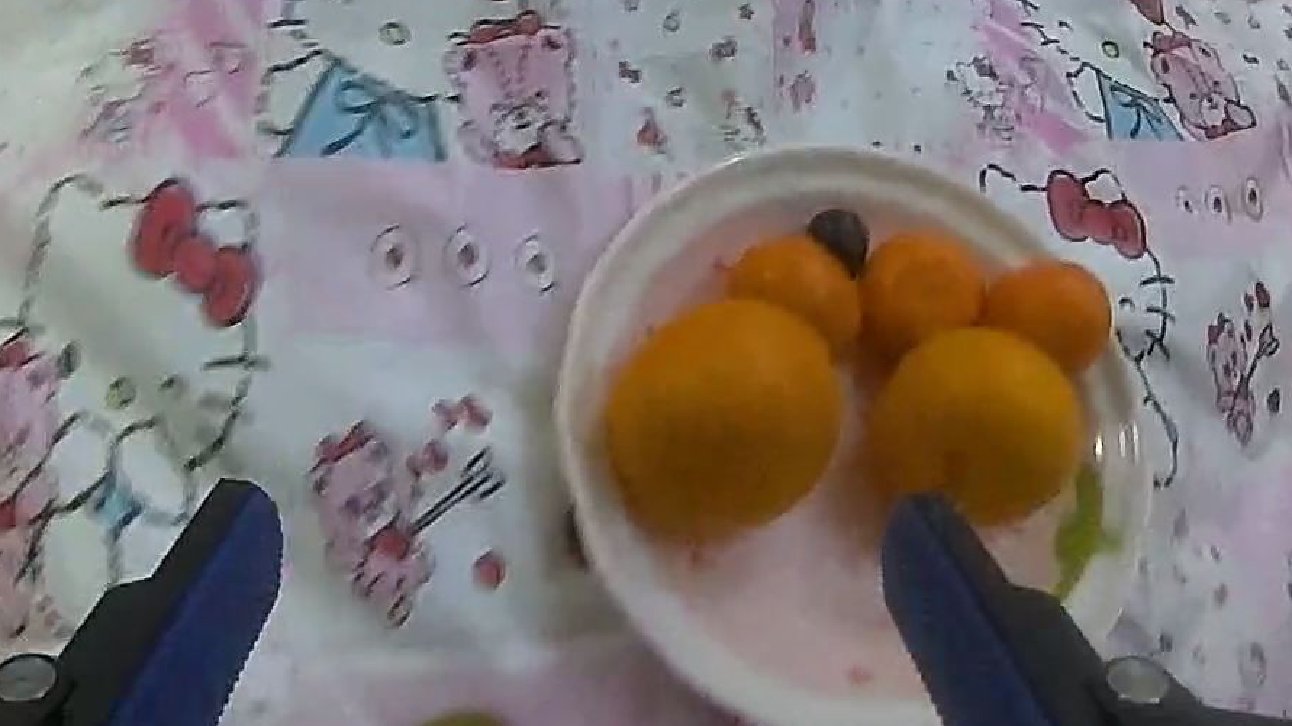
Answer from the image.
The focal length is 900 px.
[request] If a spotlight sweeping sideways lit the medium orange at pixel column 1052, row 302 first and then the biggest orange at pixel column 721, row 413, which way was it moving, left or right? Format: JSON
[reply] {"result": "left"}
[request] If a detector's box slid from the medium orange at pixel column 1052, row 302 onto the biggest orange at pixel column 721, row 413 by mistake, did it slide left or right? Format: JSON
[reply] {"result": "left"}
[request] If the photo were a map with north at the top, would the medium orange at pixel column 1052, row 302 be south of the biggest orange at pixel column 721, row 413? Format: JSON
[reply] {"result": "no"}
